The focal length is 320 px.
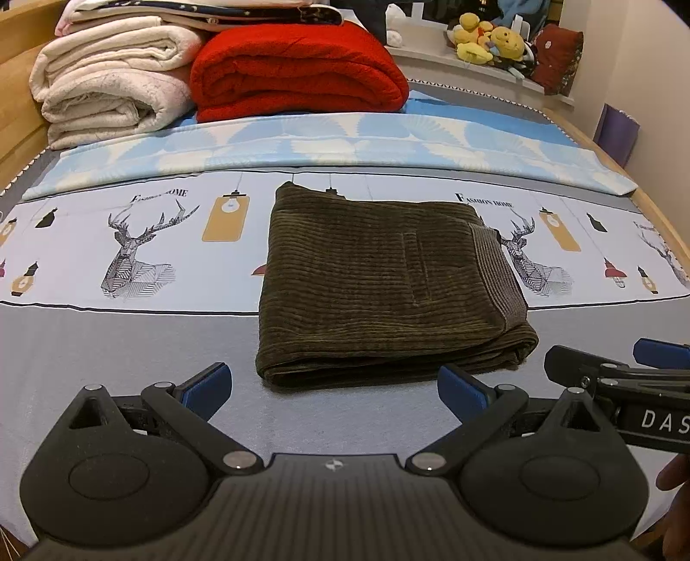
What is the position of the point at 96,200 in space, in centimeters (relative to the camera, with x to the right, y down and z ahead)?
(-49.4, -18.1, 51.7)

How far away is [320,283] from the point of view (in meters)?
0.33

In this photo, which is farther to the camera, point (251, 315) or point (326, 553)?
point (251, 315)

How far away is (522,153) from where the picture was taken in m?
0.76

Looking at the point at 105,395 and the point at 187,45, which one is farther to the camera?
the point at 187,45

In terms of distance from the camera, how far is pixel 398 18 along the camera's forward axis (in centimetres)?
105.4

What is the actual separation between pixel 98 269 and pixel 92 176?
0.35m

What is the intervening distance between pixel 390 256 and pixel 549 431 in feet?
0.99

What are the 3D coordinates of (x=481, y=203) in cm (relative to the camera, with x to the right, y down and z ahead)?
(28.2, -16.0, 56.2)

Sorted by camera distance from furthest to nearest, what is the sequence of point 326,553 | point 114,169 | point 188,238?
point 114,169 → point 188,238 → point 326,553

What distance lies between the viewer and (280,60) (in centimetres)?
64.0

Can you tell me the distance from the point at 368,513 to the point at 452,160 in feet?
2.43

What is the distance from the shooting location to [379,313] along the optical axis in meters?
0.31

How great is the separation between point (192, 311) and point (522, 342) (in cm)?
38.8

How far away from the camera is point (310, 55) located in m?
0.62

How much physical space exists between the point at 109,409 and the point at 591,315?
583mm

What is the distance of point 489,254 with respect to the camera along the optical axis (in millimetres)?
350

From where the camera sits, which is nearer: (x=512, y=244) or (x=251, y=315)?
(x=251, y=315)

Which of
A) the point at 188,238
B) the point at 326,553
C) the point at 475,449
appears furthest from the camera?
the point at 188,238

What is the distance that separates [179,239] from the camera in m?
0.45

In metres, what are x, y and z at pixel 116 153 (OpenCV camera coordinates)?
(-0.572, -0.348, 0.648)

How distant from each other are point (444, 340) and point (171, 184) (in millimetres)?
548

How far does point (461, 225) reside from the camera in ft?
1.23
